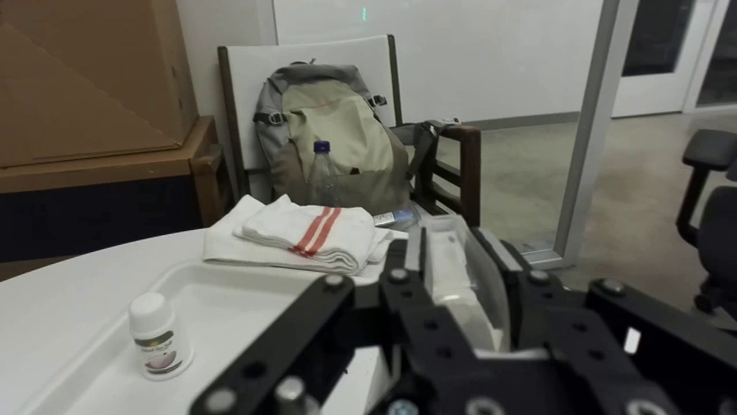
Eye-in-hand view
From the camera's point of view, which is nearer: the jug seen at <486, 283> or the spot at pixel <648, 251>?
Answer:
the jug seen at <486, 283>
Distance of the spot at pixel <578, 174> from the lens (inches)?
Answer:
approx. 66.8in
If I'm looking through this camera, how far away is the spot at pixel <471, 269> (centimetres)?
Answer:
approx. 15.2cm
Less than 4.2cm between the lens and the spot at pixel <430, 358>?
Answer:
no
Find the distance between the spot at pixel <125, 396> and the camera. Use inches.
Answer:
approx. 14.3in
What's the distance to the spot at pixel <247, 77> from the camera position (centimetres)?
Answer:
approx. 117.1cm
